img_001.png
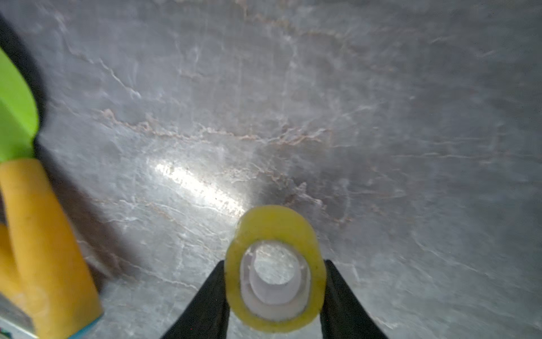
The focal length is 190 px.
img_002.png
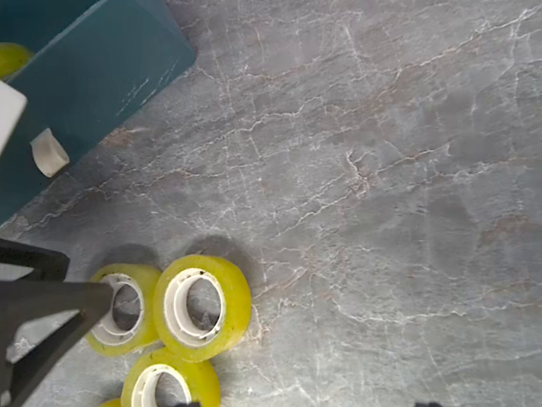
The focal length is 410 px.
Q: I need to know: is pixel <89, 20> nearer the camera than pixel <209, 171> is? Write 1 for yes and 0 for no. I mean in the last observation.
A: 1
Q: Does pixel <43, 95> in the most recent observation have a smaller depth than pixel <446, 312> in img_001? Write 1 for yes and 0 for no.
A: 0
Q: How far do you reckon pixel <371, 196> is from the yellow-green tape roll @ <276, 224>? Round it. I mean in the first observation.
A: Approx. 7 cm
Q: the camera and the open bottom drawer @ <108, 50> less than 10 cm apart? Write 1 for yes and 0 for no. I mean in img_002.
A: 0
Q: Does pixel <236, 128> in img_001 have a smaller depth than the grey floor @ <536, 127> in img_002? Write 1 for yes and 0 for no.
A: 1
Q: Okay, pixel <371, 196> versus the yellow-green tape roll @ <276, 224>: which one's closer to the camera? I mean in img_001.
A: The yellow-green tape roll @ <276, 224>
